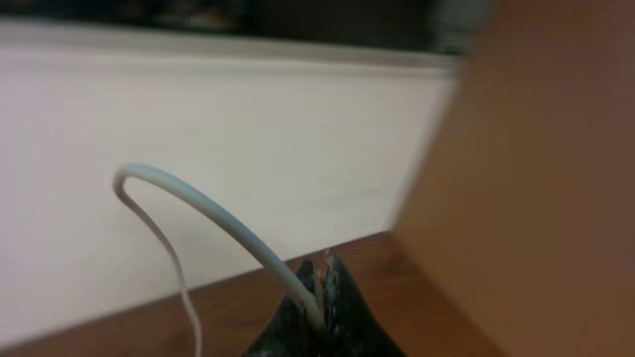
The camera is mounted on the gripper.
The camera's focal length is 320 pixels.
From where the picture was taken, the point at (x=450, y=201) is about 57.8 centimetres away.
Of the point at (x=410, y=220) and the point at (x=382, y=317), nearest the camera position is the point at (x=382, y=317).
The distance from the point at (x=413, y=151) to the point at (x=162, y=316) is 52.1 centimetres.
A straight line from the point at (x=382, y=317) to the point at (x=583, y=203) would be 34.2 centimetres long.
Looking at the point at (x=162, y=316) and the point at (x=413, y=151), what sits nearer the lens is the point at (x=162, y=316).
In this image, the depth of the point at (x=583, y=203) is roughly 41.3 centimetres.
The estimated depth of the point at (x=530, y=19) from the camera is 43.7 centimetres.
